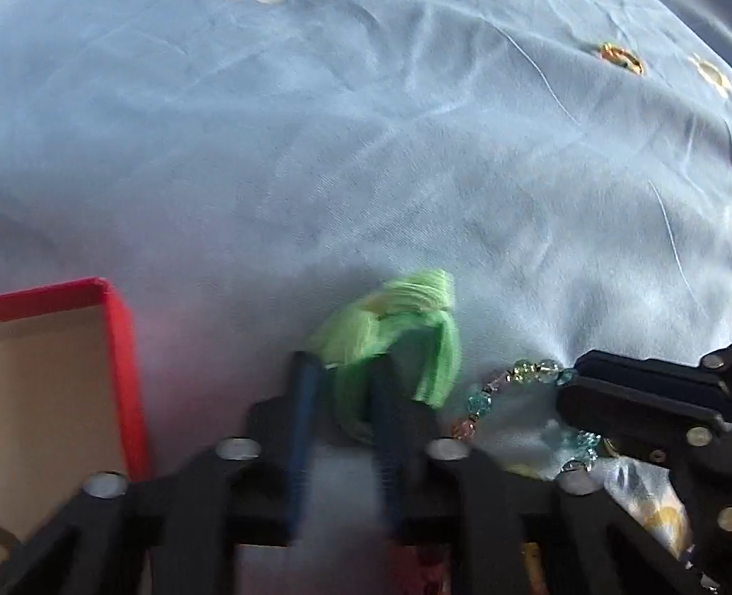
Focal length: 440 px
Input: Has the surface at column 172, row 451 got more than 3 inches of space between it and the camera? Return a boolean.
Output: True
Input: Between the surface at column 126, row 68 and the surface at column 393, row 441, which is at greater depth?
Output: The surface at column 126, row 68.
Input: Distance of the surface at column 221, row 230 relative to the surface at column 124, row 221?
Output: ~1.4 inches.
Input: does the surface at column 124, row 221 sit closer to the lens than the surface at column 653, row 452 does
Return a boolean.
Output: False
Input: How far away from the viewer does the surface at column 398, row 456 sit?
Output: ~3.3 inches.
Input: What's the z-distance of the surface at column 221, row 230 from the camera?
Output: ~5.2 inches.
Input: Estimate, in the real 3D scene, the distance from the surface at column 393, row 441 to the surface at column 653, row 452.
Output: ~3.1 inches.
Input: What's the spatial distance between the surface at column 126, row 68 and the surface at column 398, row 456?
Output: ~7.1 inches.
